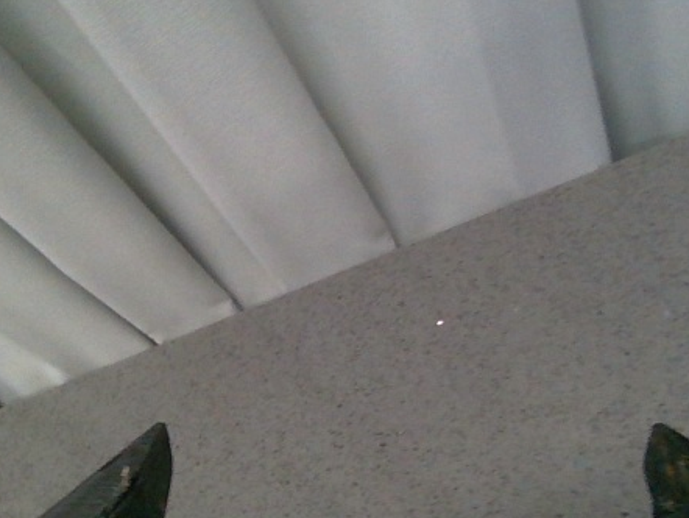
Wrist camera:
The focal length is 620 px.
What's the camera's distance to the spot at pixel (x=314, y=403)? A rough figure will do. around 415 mm
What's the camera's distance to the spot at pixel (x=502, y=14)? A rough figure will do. around 361 mm
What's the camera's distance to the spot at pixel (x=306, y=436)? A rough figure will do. around 399 mm
